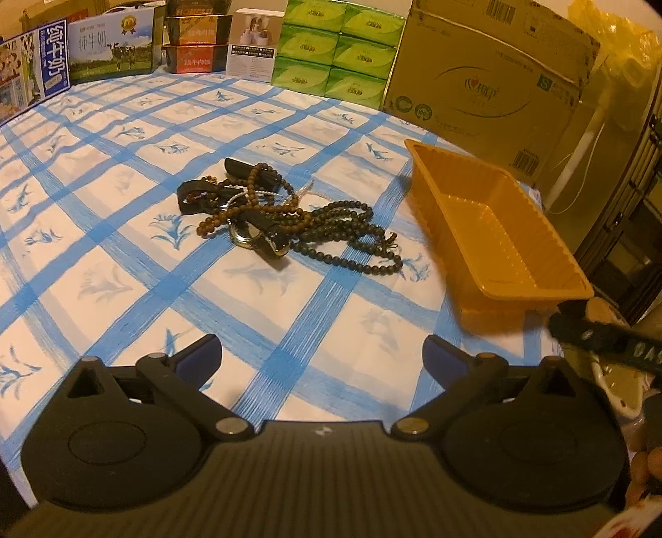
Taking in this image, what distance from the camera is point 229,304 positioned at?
0.245m

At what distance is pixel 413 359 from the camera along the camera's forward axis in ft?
0.804

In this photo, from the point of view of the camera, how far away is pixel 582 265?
0.804 metres

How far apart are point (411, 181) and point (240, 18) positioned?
1.861 ft

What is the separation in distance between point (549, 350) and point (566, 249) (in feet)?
0.454

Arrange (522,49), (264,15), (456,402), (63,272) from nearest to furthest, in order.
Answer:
(456,402) → (63,272) → (522,49) → (264,15)

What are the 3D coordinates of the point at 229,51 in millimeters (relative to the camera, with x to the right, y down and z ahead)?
(-228, -513, 602)

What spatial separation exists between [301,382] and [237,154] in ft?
1.040

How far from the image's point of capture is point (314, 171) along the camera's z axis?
402 millimetres

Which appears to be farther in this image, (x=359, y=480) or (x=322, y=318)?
(x=322, y=318)

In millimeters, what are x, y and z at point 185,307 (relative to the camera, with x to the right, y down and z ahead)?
(-113, 37, 233)

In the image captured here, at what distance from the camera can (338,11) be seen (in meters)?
0.504

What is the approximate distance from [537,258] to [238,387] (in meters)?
0.401

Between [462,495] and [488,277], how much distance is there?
1.149 feet

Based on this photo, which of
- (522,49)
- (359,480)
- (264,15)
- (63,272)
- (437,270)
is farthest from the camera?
(264,15)

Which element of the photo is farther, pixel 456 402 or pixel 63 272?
pixel 63 272

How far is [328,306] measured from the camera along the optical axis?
0.265 m

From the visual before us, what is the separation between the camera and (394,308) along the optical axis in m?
0.277

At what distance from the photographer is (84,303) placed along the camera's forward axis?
0.206 meters

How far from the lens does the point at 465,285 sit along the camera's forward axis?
272 mm

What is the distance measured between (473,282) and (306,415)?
18.1cm

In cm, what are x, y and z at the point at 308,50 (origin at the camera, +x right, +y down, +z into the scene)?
(-3.4, -47.0, 56.9)

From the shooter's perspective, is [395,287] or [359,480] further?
[395,287]
